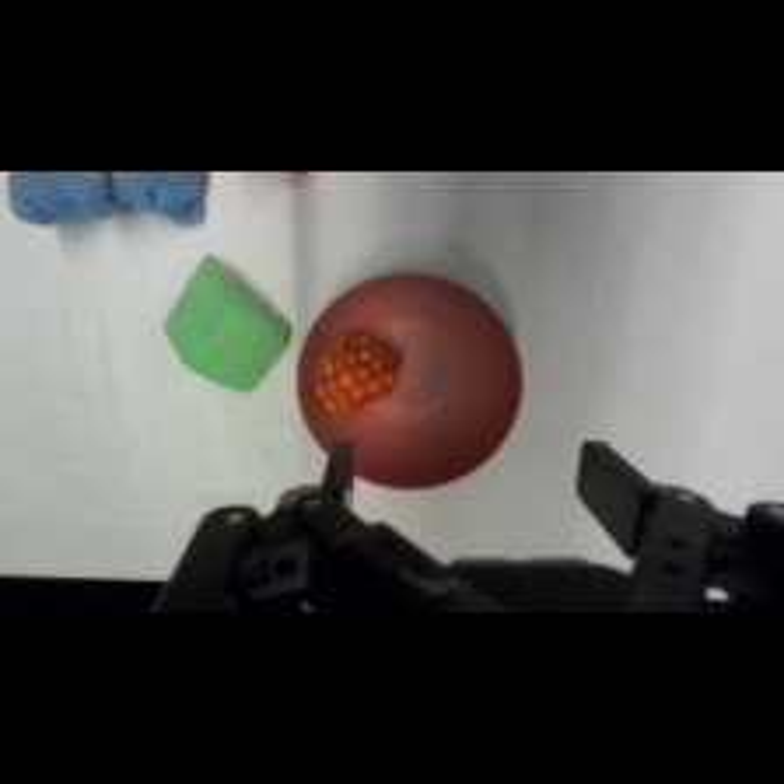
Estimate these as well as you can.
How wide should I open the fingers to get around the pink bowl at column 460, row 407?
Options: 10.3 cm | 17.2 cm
17.2 cm
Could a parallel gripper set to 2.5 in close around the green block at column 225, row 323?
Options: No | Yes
No
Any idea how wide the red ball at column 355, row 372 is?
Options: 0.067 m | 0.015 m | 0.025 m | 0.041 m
0.067 m
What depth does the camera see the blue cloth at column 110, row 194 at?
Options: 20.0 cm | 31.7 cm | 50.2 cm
31.7 cm
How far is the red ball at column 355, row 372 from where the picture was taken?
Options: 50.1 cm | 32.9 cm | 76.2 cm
32.9 cm
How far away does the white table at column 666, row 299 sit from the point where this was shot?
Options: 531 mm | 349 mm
349 mm
